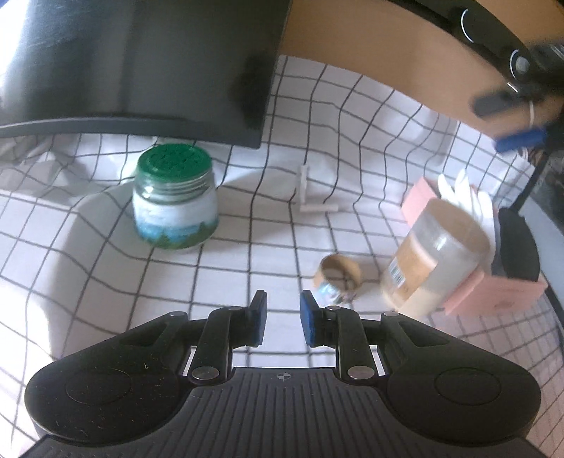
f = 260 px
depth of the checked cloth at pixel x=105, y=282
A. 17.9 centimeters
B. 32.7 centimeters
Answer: A
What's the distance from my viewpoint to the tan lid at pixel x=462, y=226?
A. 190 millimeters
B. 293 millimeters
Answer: A
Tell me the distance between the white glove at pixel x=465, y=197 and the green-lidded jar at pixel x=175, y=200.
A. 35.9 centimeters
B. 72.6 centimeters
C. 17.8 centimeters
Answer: A
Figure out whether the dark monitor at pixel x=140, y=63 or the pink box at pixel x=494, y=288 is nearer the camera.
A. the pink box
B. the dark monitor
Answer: B
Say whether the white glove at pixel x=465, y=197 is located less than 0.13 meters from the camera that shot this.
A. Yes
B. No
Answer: B
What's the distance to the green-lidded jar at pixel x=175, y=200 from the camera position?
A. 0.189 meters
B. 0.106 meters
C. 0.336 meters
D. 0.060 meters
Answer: A
